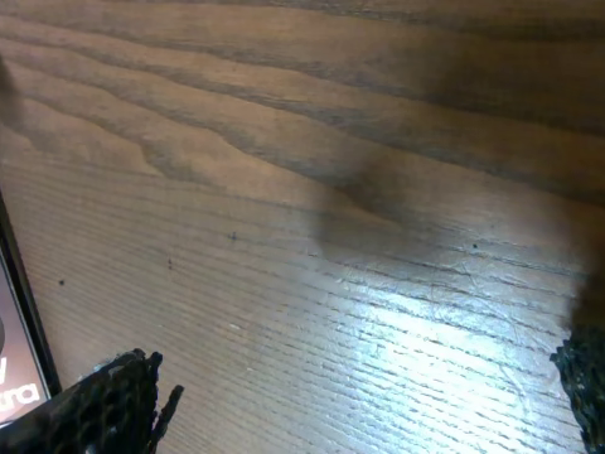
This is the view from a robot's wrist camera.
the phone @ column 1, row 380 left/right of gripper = Left
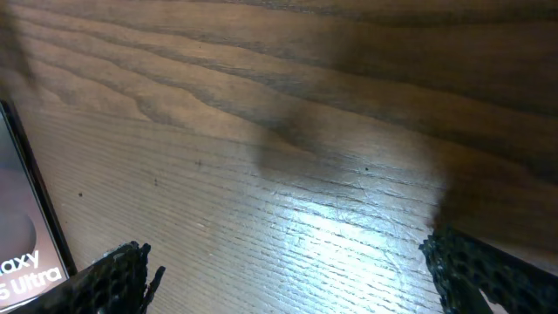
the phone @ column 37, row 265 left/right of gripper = Left
